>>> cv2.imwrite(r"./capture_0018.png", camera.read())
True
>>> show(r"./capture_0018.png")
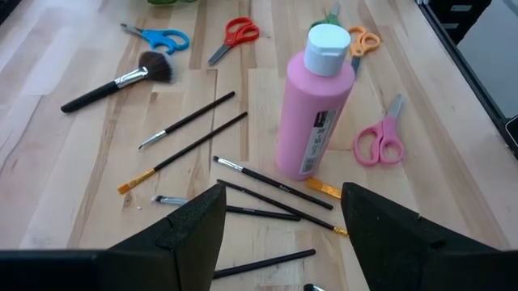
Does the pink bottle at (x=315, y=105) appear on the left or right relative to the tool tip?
Hmm, right.
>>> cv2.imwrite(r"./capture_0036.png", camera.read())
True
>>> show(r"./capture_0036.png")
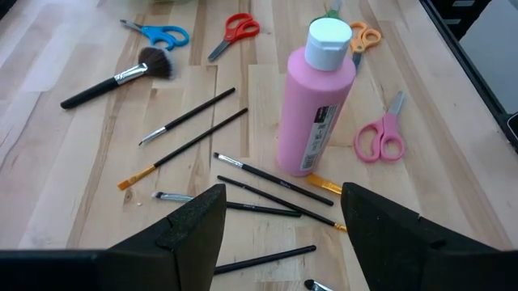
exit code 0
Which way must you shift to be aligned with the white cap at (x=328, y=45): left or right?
The white cap at (x=328, y=45)? right.
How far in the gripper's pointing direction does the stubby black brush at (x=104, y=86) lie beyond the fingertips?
25.5 cm from the fingertips.
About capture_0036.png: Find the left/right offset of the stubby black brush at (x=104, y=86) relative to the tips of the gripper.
Looks like 22.0 cm to the left.
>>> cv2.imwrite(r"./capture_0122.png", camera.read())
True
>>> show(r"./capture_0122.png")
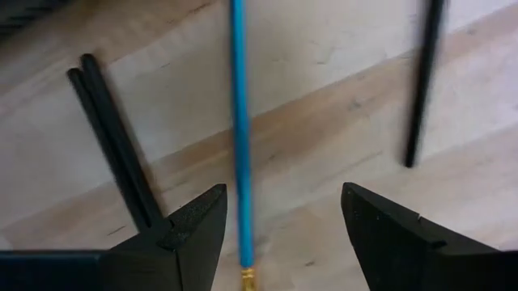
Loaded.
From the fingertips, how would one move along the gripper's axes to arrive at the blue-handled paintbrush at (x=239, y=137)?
Looks like 1.9 cm to the left, 2.1 cm up and 0.9 cm forward.
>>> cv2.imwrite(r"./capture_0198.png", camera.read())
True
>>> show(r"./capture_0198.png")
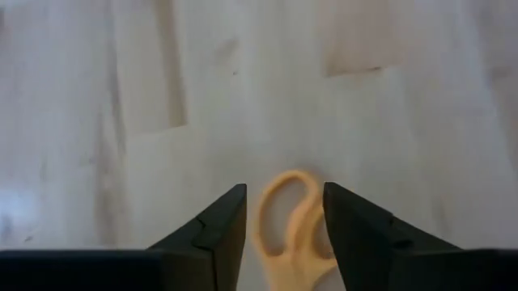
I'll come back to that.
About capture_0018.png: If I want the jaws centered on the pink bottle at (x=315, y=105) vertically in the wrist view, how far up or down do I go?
About 2.0 cm up.
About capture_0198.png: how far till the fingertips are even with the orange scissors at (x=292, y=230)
I'd say 2.4 cm.
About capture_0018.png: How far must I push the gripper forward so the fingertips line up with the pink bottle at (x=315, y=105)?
I'd say 9.1 cm.
